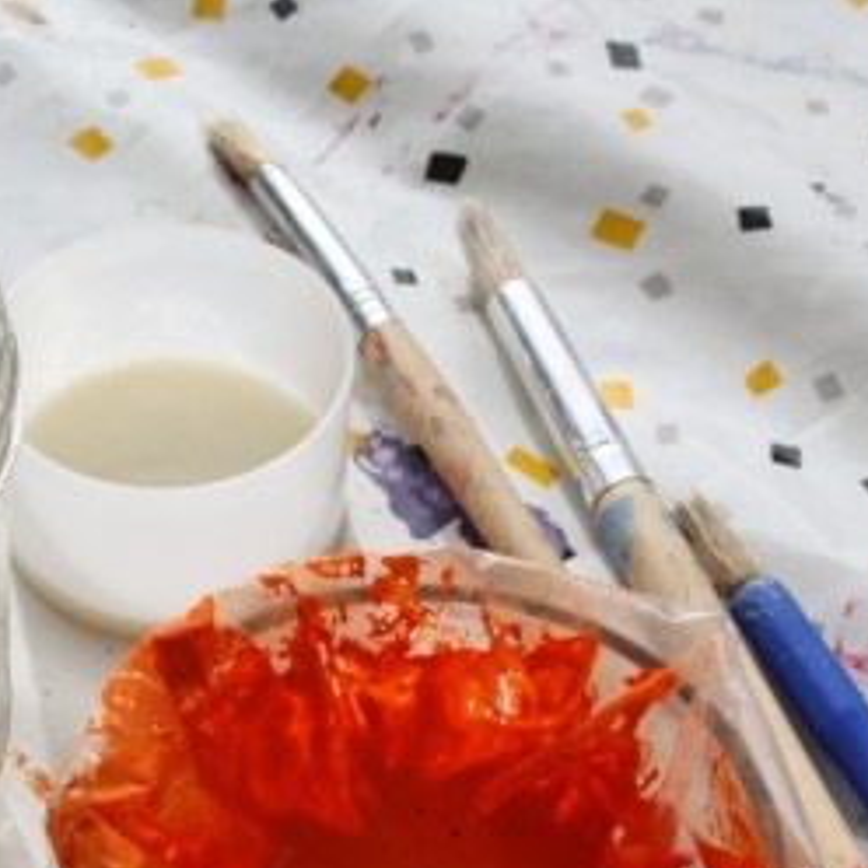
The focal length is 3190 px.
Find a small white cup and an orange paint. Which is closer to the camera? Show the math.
Small white cup: at (173, 323), depth ≈ 52.4 cm
Orange paint: at (400, 838), depth ≈ 46.5 cm
Comparison: 46.5 < 52.4
Closer to the camera: orange paint
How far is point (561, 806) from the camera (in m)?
0.46
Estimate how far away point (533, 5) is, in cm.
59.8
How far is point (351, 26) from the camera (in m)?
0.59
